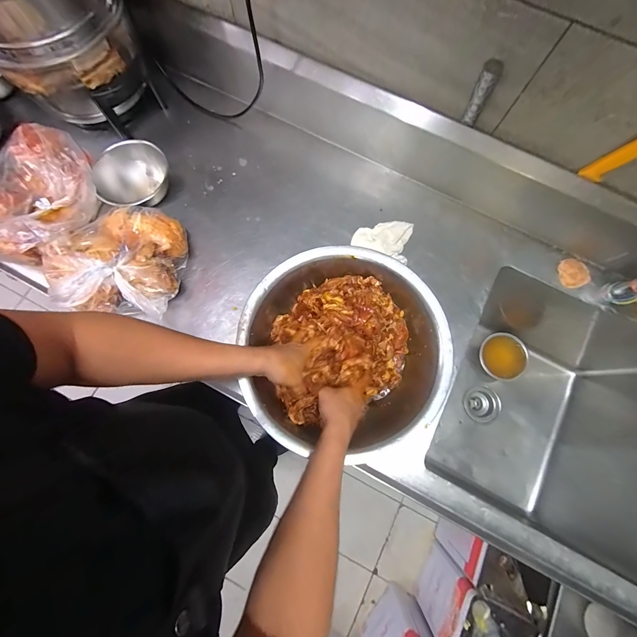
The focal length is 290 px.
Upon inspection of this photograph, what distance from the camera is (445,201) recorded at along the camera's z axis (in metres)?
0.758

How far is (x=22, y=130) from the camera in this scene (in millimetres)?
633

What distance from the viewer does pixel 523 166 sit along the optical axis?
62.3cm

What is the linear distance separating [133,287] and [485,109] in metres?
0.761

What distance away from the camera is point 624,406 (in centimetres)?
85.3

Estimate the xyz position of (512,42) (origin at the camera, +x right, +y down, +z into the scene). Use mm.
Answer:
(305, -434, 463)

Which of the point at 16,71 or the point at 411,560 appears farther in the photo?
the point at 411,560

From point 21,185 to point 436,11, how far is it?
893 mm

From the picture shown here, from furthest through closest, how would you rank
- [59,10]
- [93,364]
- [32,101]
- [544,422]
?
[544,422] > [32,101] > [59,10] > [93,364]

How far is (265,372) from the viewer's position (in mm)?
466

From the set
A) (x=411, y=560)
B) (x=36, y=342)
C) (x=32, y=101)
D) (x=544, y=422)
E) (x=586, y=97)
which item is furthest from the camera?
(x=411, y=560)

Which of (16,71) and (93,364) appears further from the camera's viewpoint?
(16,71)

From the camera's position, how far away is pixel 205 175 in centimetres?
73.7

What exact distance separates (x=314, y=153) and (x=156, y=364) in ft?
2.113

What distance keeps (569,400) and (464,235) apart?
0.736m

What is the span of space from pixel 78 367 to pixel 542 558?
33.59 inches

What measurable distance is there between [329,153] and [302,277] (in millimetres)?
384

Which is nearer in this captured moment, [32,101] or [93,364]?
[93,364]

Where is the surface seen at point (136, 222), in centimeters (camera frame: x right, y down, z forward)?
(-38.0, -20.0, 61.3)

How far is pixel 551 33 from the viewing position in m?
0.433

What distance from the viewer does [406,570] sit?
4.179ft

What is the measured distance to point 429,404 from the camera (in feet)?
1.671

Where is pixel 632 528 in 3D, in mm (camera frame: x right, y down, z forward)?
(731, 489, 687)
